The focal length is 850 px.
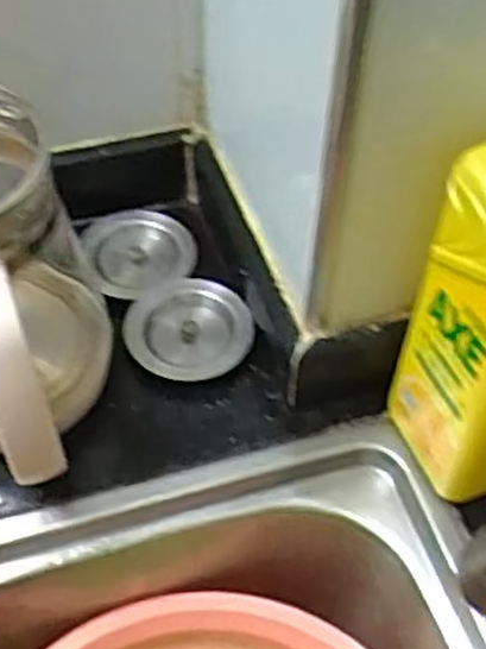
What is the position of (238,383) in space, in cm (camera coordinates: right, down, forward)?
(-0.3, 4.0, 56.7)

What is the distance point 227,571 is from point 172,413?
0.401 ft

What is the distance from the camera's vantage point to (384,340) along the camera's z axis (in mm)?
520

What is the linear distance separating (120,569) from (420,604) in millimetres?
204

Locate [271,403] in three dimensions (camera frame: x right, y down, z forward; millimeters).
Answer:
(19, 52, 557)

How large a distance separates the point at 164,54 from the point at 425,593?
1.312ft

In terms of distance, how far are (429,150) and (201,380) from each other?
0.676ft

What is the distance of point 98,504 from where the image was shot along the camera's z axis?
51.2cm

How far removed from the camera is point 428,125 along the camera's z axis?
466 millimetres

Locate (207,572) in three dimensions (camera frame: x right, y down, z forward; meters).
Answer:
(-0.025, 0.174, 0.587)

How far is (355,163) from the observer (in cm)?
46.5

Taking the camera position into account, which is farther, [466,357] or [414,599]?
[414,599]

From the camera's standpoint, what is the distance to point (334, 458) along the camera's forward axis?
21.40 inches

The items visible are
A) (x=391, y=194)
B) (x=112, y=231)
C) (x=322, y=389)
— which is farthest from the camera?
(x=112, y=231)

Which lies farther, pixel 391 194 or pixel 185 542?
pixel 185 542

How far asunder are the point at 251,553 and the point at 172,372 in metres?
0.138

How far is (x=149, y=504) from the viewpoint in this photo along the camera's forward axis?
519 millimetres

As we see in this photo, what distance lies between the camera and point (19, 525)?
507mm

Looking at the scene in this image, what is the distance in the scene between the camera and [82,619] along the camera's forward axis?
0.572 m

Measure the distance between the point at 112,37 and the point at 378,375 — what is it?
29.0 cm

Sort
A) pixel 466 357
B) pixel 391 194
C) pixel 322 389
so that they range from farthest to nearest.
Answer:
pixel 322 389 → pixel 391 194 → pixel 466 357

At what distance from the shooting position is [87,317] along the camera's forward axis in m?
0.570

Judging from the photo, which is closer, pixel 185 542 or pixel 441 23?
pixel 441 23
